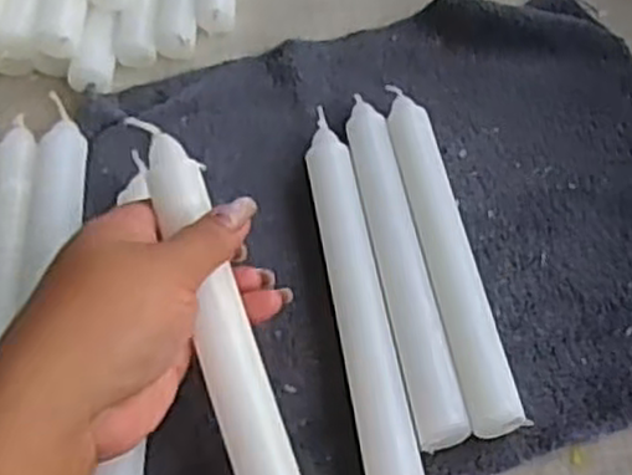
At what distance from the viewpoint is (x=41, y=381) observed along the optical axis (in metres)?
0.303

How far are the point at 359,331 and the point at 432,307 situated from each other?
1.33 inches

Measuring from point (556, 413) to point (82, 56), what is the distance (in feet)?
1.109

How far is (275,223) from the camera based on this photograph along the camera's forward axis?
447 mm

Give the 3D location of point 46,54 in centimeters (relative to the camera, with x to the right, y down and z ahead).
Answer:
(-14.3, -10.5, 52.6)

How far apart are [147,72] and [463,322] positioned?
26.6 centimetres

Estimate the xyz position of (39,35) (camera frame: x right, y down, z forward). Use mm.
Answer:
(-146, -114, 520)

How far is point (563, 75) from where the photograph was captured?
46.8 cm

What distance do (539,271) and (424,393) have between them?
0.085 m

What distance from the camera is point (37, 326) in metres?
0.312

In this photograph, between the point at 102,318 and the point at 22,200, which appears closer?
the point at 102,318

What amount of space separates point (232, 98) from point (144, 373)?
0.736 feet

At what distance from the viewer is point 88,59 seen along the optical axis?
1.731ft

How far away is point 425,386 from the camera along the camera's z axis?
364 mm

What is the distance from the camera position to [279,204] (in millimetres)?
451

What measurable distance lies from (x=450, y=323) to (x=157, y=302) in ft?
0.412

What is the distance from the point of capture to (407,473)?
0.345 m

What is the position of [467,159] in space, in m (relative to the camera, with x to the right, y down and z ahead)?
(0.082, -0.041, 0.447)

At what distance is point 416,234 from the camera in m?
0.409
